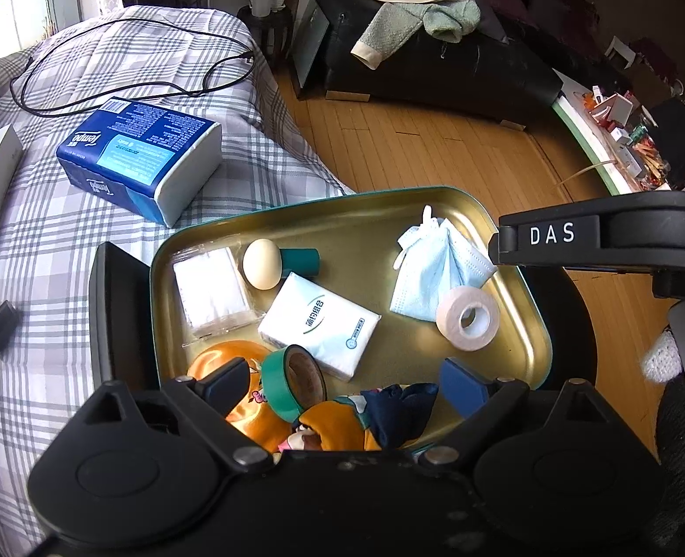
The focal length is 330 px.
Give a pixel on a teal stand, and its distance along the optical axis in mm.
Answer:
(302,262), 248 mm

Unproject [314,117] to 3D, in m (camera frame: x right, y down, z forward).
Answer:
(-0.090, -0.509, 0.948)

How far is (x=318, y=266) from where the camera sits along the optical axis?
0.833 feet

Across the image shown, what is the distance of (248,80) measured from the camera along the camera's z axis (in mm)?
395

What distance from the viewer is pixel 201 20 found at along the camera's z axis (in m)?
0.451

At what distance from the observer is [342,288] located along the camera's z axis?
0.881 feet

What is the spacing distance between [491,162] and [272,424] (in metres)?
1.166

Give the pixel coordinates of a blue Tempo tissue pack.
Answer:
(138, 155)

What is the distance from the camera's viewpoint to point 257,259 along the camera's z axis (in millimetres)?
235

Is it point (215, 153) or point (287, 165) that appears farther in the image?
point (287, 165)

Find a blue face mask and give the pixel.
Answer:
(431,269)

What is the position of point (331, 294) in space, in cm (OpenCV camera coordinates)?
(-0.7, 1.2, 23.4)

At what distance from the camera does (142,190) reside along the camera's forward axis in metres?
0.220

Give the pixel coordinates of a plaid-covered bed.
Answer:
(55,238)

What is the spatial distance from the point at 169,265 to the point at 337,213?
14.8cm

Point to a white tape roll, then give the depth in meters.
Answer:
(469,319), 0.243 meters

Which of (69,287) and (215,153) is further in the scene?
(215,153)

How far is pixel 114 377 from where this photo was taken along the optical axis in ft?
0.500

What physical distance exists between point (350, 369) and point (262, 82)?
0.489m

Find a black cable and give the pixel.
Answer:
(133, 63)

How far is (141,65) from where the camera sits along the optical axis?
36.2 centimetres

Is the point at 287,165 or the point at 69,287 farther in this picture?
the point at 287,165

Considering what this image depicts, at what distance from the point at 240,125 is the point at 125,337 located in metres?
0.259
